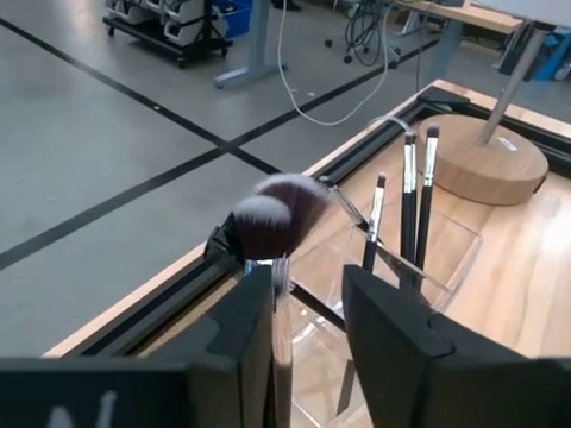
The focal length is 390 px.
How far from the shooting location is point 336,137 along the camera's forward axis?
2.109 meters

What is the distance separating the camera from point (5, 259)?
1208mm

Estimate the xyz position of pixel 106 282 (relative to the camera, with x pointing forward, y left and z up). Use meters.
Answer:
(1.193, 0.565, -0.216)

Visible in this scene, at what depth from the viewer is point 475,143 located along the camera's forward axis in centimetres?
42.8

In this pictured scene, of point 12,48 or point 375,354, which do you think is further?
point 12,48

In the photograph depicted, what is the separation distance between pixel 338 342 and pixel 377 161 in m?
0.242

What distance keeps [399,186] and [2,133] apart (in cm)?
195.9

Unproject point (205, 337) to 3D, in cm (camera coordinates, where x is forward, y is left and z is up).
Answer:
(6.5, 1.4, -2.1)

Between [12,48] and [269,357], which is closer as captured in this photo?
[269,357]

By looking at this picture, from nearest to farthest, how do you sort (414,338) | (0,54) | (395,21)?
(414,338) → (0,54) → (395,21)

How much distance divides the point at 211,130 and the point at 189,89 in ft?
1.601

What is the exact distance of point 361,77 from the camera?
9.169ft

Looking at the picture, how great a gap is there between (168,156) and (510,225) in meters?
1.603

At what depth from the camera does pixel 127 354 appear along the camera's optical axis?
0.731 ft

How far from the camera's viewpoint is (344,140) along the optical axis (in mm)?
2085

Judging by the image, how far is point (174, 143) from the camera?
6.057ft

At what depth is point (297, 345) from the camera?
0.244m

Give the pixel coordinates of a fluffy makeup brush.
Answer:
(274, 226)

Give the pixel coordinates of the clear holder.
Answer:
(413, 257)
